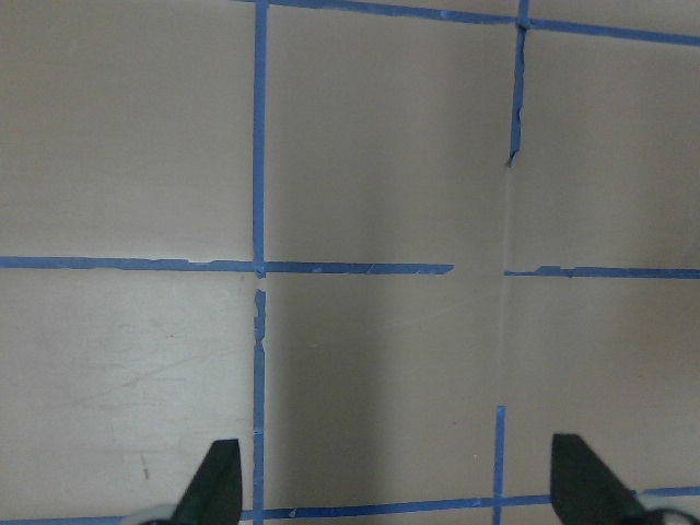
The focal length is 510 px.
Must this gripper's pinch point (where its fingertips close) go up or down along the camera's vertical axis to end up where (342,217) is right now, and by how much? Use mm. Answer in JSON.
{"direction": "up", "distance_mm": 102}

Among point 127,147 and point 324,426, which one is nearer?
point 127,147

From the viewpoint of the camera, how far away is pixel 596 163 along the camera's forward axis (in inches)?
19.90

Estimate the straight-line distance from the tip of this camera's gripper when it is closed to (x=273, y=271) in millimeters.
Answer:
326

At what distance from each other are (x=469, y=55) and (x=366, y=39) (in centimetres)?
9.9

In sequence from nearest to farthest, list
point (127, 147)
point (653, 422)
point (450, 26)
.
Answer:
point (127, 147) → point (450, 26) → point (653, 422)

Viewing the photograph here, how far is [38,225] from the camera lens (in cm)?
43.9

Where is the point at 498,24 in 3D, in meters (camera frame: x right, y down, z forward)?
(0.137, -0.227, 0.480)

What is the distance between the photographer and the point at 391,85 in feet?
1.545

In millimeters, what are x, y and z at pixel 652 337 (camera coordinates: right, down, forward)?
(314, 76, 531)

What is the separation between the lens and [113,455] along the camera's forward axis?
1.523ft

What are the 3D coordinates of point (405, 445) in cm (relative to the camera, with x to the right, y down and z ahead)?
(5.2, 17.9, 50.3)

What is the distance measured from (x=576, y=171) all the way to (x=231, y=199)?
0.337m

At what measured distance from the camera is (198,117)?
0.450 metres

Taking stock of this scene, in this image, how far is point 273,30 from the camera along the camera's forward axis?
1.483 feet

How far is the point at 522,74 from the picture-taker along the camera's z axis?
0.487 meters

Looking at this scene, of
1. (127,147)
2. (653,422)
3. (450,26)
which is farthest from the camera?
(653,422)

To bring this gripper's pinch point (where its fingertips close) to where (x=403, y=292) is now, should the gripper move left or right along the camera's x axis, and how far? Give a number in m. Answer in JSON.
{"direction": "right", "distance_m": 0.036}

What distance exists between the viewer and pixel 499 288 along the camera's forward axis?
0.502 meters

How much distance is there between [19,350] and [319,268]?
0.274 meters

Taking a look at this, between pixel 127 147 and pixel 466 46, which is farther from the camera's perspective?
pixel 466 46

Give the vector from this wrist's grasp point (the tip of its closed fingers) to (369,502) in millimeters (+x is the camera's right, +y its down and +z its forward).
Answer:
(4, 178, 342)

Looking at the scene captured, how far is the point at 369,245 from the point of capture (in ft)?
1.577

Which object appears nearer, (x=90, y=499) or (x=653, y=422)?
(x=90, y=499)

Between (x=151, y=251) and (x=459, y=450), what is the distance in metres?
0.355

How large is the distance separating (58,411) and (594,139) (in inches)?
22.34

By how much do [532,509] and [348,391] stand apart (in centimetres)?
23.6
